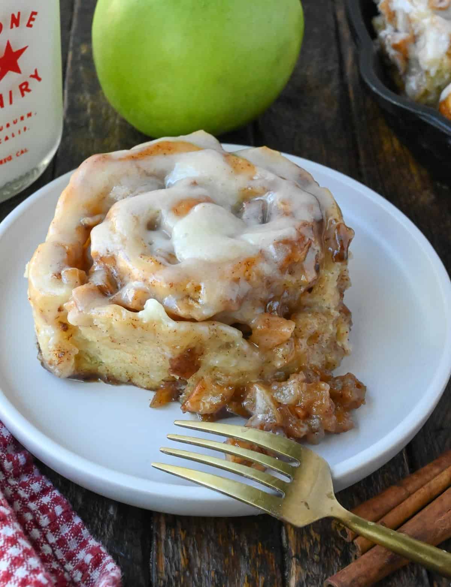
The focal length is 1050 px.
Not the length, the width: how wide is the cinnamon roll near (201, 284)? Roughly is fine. about 9 cm
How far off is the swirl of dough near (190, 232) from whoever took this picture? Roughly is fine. about 32 cm
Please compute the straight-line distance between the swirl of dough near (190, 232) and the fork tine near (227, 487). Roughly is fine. about 8 cm
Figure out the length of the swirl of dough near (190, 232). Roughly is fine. about 8 cm
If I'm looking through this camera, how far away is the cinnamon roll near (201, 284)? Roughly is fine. about 31 cm
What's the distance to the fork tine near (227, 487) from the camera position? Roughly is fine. about 28 cm
